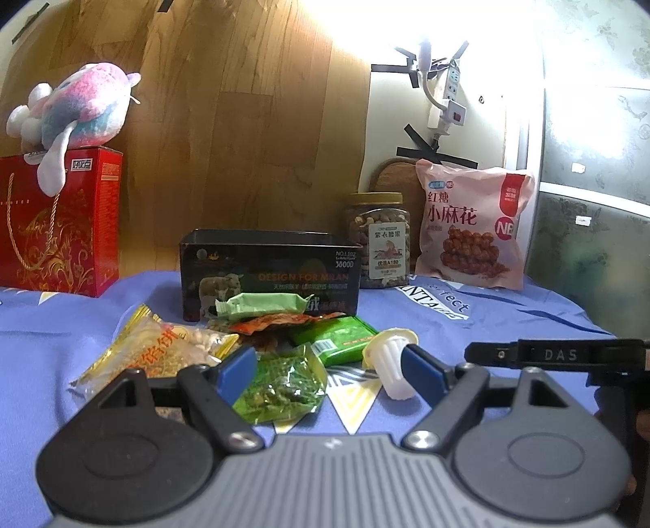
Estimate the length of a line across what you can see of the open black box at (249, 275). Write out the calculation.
Real span ≈ 20.2 cm
Edges: (180, 275), (360, 275)
Span in the image = 360 − 180 = 180 px
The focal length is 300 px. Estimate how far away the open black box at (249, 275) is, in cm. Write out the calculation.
Distance from the camera = focal length × real span ÷ span in the image = 300 × 20.2 ÷ 180 = 33.7 cm
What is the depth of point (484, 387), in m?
0.084
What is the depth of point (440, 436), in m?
0.061
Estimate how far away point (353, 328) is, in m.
0.288
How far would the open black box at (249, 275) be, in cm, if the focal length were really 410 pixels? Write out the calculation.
Distance from the camera = focal length × real span ÷ span in the image = 410 × 20.2 ÷ 180 = 46.0 cm
